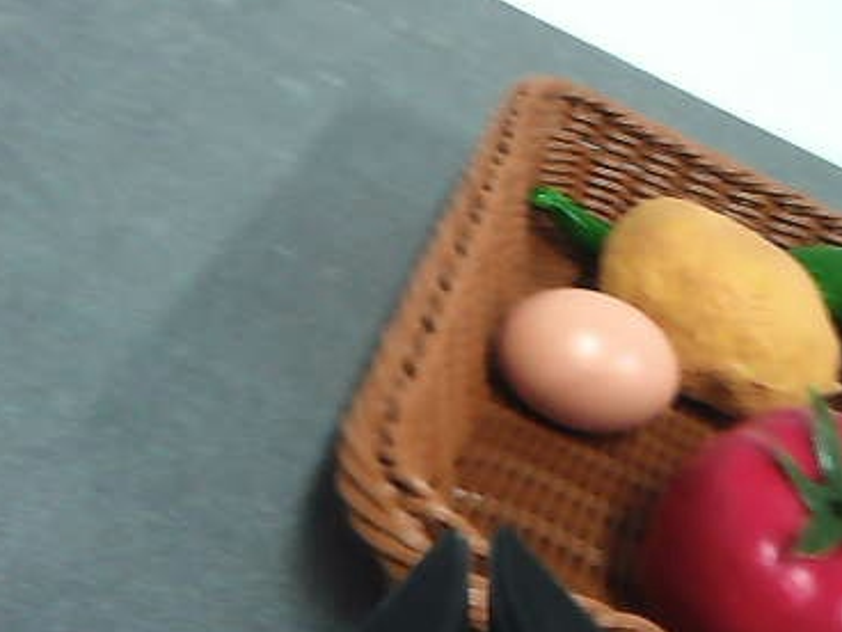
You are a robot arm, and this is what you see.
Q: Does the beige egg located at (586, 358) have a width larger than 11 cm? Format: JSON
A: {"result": false}
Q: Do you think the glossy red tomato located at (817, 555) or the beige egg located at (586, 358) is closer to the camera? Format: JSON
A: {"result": "glossy red tomato"}
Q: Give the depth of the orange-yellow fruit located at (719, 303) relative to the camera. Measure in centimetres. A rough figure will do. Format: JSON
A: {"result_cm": 35}
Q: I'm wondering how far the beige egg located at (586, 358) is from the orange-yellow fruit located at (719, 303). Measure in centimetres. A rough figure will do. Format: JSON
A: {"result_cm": 6}
